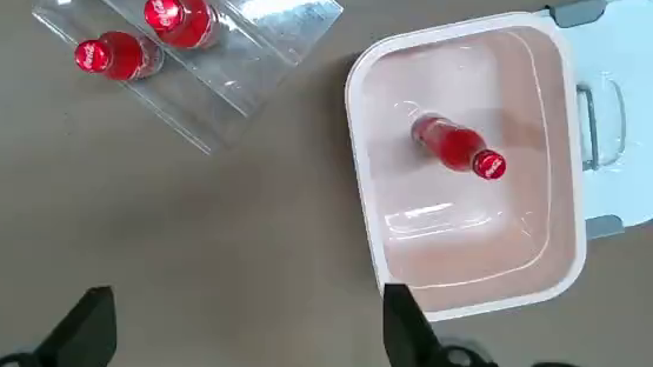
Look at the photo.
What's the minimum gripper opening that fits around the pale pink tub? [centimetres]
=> about 24.2 cm
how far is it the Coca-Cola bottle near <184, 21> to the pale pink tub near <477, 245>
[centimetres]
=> about 51.4 cm
